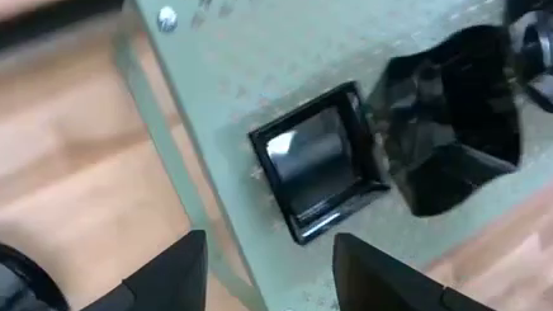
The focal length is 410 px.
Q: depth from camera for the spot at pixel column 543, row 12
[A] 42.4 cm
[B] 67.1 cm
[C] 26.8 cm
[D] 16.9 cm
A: C
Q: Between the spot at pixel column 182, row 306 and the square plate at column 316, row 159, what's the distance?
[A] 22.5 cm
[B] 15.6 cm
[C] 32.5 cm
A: B
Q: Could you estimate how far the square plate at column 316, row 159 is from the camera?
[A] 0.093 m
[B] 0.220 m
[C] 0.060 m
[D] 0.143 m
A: B
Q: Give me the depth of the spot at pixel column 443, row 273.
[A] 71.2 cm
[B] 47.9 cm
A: B
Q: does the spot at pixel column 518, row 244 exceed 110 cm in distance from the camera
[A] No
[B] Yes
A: A
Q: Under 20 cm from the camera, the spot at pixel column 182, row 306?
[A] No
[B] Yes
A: B
